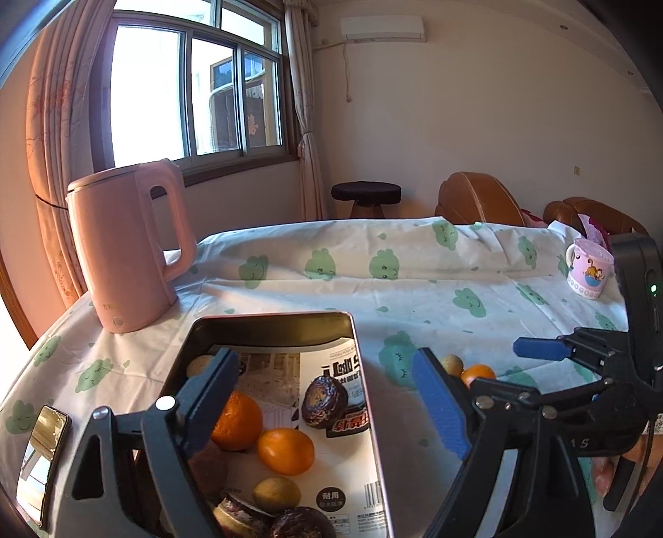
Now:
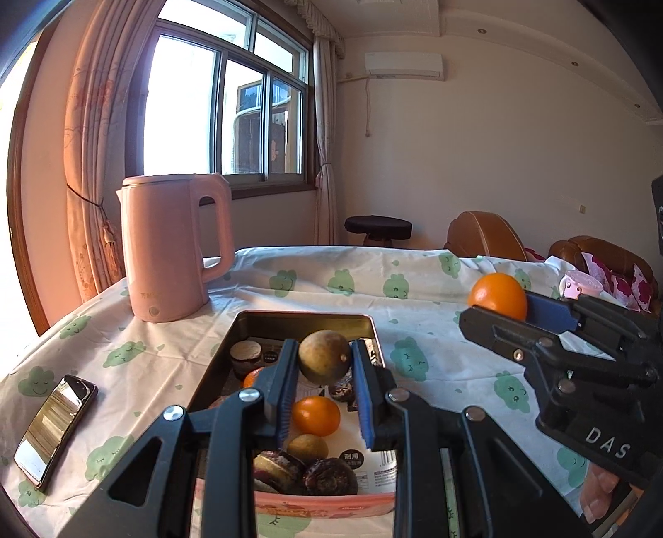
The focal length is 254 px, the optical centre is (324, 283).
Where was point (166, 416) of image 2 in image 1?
on the gripper
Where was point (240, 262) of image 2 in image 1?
[207, 252]
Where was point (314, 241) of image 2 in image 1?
[301, 213]
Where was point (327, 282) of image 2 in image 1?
[304, 265]
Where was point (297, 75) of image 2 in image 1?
[270, 46]
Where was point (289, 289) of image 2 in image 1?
[261, 278]
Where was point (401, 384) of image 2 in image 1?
[390, 399]
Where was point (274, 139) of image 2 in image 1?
[252, 113]
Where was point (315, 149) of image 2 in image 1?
[294, 119]
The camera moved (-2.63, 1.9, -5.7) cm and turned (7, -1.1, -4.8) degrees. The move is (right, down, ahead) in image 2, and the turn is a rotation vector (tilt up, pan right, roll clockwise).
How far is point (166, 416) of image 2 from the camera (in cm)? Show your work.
In image 1: it moves with the camera, so can't triangulate
Estimated depth ≈ 6.1 cm
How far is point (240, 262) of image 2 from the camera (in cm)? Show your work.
In image 1: (207, 252)
Lens distortion: too large to triangulate
Estimated depth ≈ 43.6 cm
